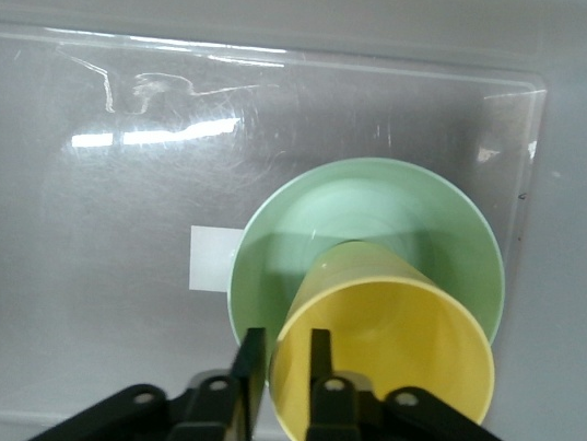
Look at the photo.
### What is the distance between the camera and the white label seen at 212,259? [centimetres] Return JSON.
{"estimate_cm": 23.3}

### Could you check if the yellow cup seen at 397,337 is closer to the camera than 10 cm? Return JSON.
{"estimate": false}

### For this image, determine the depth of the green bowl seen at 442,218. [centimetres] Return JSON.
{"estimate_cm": 20.7}

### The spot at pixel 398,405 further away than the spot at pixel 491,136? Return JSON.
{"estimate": false}

